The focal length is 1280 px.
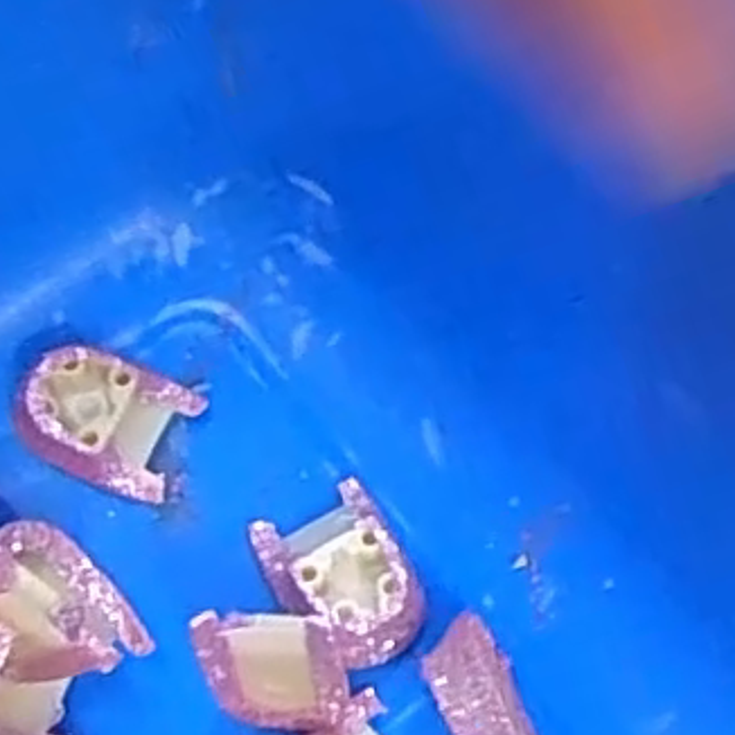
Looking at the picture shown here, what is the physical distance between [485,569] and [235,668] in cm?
8.7

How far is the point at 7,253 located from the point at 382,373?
0.122 meters

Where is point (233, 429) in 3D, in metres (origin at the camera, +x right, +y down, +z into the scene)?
(-0.043, 0.020, 0.410)

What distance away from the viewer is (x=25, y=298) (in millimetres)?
405

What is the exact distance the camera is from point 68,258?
0.407 m

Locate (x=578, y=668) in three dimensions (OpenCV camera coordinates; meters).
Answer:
(0.064, 0.092, 0.386)

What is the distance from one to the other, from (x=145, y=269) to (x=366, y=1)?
0.119 metres

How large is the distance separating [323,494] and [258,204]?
9.8 cm

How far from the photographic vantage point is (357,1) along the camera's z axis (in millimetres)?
365

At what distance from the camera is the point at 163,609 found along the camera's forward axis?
0.382m

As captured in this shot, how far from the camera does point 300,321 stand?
424 mm

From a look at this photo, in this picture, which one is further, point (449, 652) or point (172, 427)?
point (172, 427)

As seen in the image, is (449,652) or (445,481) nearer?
(449,652)

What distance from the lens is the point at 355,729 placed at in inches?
14.80

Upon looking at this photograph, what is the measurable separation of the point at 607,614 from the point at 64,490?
172 mm

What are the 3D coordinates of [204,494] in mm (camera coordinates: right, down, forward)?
(-51, 40, 402)

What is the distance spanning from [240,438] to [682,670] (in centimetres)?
15.4

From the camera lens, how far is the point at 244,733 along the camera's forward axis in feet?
1.235

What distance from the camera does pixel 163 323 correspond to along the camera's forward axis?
1.391 ft

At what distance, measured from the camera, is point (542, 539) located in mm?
394
